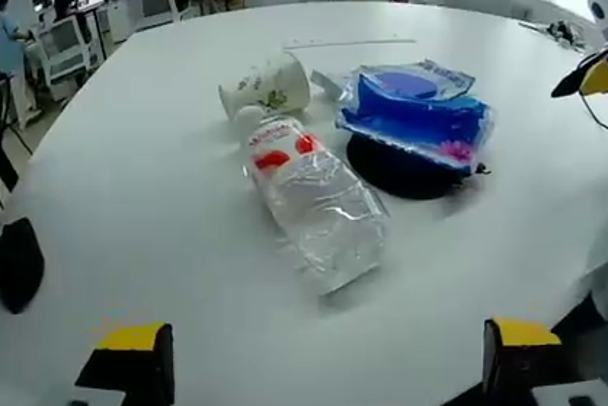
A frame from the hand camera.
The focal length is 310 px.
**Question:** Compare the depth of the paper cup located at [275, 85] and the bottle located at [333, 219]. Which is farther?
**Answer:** The paper cup lies farther out.

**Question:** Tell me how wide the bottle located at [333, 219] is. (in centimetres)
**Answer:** Best guess: 5.6 centimetres.

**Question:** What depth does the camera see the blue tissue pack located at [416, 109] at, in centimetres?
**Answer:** It's roughly 26.3 centimetres from the lens.

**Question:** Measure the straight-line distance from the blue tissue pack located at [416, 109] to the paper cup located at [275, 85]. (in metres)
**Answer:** I get 0.138 metres.

